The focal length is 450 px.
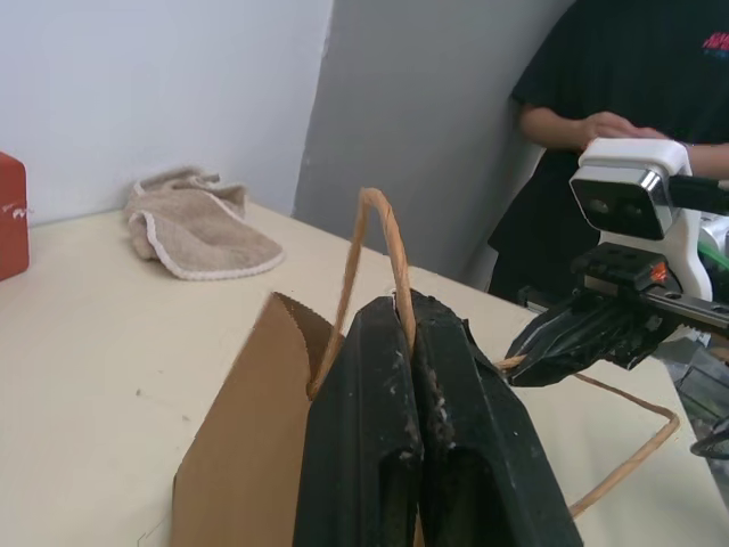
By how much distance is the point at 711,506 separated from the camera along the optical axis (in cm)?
38.8

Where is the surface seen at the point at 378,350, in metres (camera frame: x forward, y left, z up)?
(0.068, -0.002, -0.011)

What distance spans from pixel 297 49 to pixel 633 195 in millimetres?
791

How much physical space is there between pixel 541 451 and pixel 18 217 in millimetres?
505

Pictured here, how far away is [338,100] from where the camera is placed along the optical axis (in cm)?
94.5

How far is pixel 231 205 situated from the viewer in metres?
0.690

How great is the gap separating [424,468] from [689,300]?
210 millimetres

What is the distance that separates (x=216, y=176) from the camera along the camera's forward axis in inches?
27.02

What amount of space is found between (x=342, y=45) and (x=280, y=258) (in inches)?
21.32

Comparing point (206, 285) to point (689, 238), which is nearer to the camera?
point (689, 238)

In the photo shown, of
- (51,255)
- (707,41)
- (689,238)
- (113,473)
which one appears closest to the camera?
(689,238)

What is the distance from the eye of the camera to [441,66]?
0.907 m

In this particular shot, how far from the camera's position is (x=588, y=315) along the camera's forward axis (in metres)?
0.223

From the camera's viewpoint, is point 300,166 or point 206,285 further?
point 300,166

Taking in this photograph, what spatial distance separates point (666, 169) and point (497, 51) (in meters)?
0.831

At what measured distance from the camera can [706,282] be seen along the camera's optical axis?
21.3cm

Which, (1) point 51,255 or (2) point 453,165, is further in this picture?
(2) point 453,165

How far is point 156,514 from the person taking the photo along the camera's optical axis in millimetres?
267

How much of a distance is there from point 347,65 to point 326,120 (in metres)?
0.118

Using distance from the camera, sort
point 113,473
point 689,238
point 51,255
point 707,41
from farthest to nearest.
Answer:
point 707,41 > point 51,255 > point 113,473 > point 689,238

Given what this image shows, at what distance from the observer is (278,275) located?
57.1 centimetres

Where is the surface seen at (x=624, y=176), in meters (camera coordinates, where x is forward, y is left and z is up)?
(0.196, -0.114, 0.044)

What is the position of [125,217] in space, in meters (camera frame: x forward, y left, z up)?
(0.562, 0.302, 0.073)
